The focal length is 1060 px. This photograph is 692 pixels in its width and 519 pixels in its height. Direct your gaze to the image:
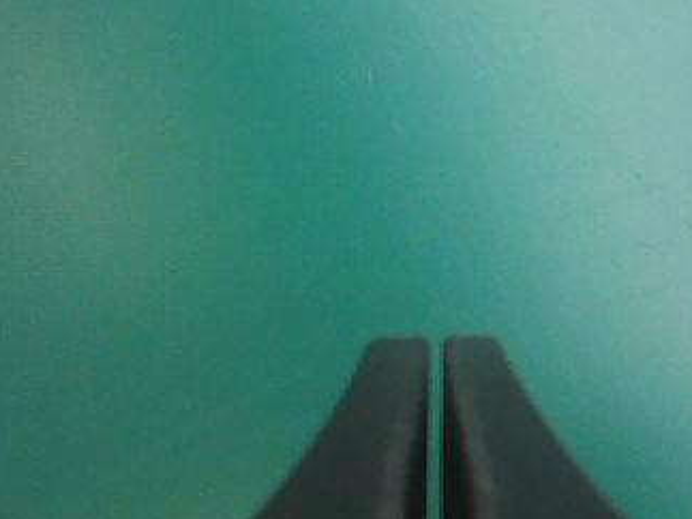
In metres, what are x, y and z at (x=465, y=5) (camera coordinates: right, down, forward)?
(0.042, -0.088, 0.361)

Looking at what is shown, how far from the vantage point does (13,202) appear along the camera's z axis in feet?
1.30

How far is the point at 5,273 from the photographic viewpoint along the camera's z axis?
1.291 feet

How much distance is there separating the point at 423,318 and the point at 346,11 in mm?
113

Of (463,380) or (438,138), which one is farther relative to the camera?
(438,138)

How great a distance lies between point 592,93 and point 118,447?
197 millimetres

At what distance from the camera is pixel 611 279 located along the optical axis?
334 mm

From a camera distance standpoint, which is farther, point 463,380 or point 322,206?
point 322,206

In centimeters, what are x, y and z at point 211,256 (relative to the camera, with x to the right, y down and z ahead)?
(-4.6, -0.2, 37.3)

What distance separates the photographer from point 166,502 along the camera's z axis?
1.190ft

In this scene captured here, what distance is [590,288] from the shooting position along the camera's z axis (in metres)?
0.34

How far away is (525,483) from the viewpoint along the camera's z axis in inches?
3.41

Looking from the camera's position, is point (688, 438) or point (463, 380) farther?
point (688, 438)

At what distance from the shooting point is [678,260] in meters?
0.33

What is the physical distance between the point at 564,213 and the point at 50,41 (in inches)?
8.06

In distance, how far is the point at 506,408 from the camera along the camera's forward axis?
0.326 feet

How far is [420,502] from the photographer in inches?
4.19

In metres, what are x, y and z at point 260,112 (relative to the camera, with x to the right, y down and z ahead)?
(-0.031, -0.052, 0.376)

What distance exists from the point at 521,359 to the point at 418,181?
0.223 ft

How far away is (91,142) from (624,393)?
20.8cm

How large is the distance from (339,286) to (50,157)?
12.1 centimetres
